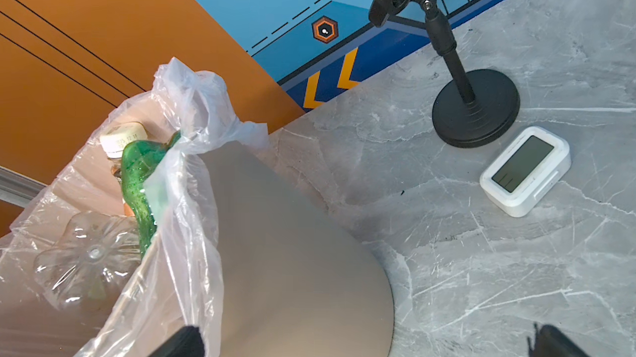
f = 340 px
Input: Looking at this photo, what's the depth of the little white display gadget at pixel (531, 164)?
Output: Looks like 349mm.
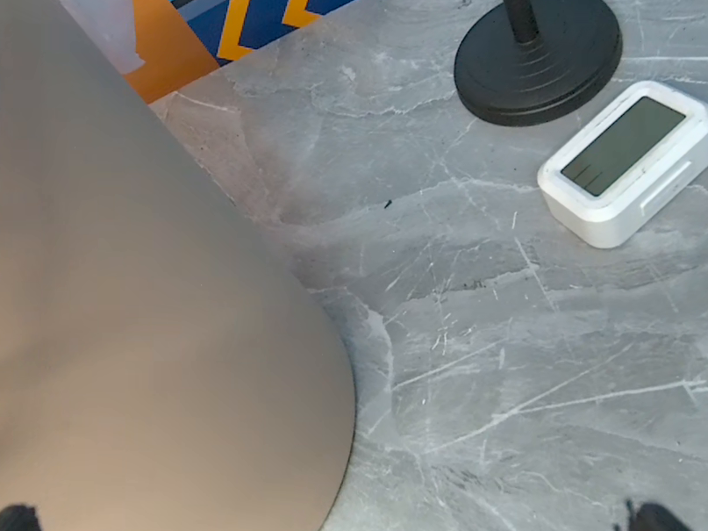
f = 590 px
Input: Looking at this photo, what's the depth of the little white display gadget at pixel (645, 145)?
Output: Looks like 319mm.
